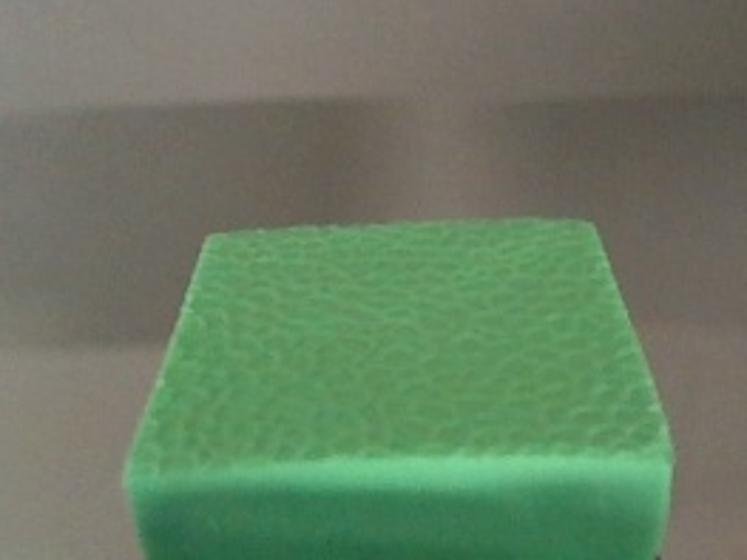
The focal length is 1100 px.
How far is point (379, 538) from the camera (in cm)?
12.4
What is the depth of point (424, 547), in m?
0.125
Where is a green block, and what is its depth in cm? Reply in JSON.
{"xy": [401, 456], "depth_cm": 12.3}
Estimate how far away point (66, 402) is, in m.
0.278
